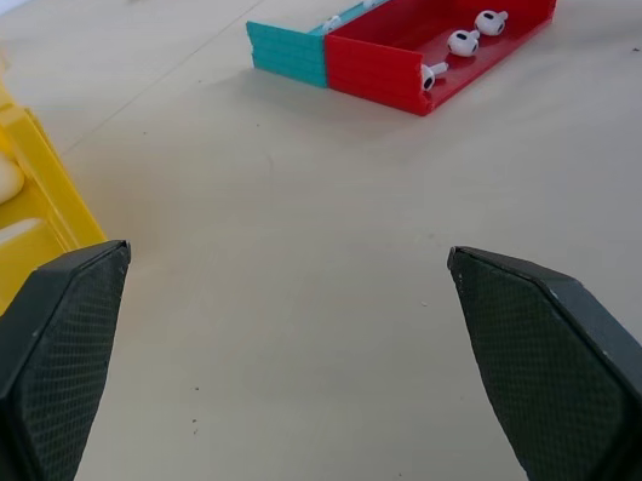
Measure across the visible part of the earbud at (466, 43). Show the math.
Real size ≈ 1.9 cm
Edges: (447, 43), (477, 43)
Size in pixels = 477 − 447 = 30 px
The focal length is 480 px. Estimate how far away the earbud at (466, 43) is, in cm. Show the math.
Distance = focal length × real size / size in pixels = 480 × 1.9 / 30 = 30.4 cm
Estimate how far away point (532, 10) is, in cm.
32.6
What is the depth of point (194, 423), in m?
0.176
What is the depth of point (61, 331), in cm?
6.7
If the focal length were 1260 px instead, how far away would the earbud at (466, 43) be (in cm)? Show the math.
Distance = focal length × real size / size in pixels = 1260 × 1.9 / 30 = 79.8 cm
